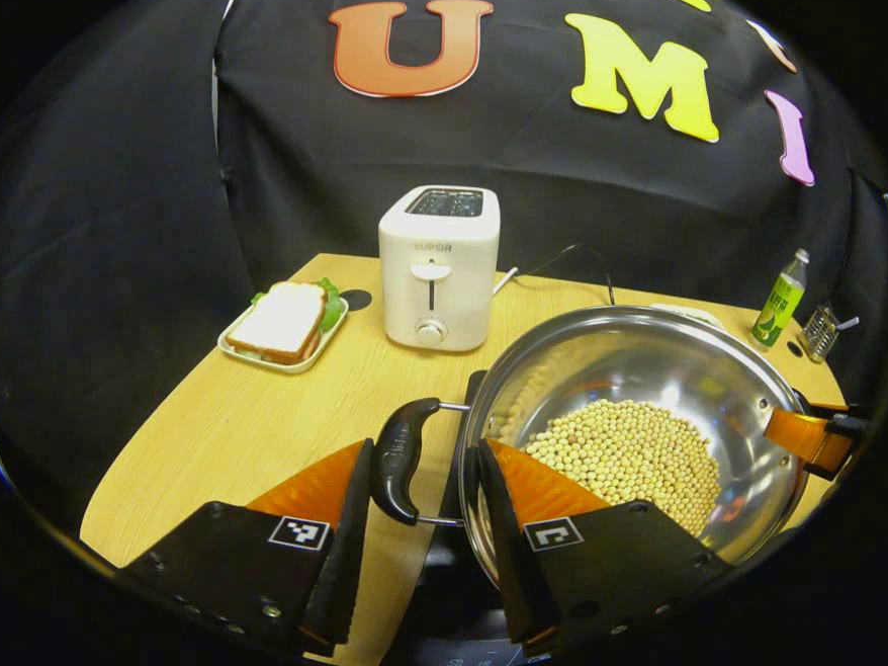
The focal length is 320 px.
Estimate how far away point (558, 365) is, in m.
0.20
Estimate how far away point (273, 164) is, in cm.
51.4
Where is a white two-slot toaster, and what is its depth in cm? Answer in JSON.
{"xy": [441, 227], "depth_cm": 27.8}
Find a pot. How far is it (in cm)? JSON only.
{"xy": [616, 353], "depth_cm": 21.5}
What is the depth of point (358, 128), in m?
0.48
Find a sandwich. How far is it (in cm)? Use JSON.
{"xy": [292, 315], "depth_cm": 33.7}
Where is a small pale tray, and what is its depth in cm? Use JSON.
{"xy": [230, 350], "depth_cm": 31.7}
